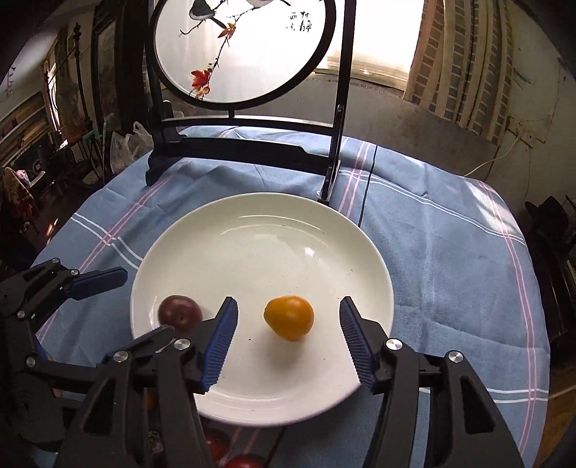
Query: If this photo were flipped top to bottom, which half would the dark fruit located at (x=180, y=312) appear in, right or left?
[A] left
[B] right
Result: [A] left
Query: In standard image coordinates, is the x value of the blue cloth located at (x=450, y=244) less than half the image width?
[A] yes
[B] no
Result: [B] no
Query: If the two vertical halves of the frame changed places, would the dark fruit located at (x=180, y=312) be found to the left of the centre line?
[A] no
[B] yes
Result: [A] no
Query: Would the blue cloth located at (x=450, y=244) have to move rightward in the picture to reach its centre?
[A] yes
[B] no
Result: [B] no
